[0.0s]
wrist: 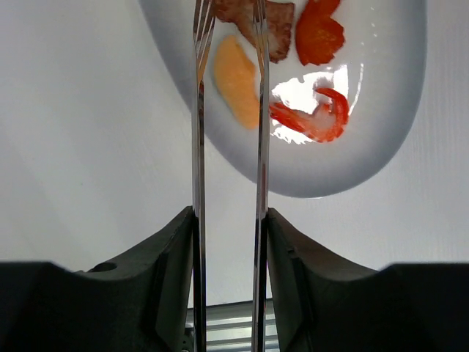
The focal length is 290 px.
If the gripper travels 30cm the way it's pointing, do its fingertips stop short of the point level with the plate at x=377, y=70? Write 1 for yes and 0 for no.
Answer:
0
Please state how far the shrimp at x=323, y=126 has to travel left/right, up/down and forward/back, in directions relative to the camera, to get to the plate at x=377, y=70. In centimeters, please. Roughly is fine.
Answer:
4cm to the right / 4cm up / 2cm back
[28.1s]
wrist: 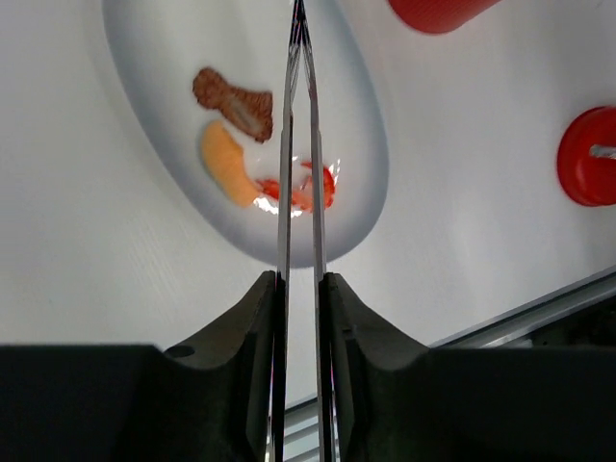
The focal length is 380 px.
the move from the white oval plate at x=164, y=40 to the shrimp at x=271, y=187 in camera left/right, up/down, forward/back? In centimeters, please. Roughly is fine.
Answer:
9cm to the right / 12cm down / 3cm forward
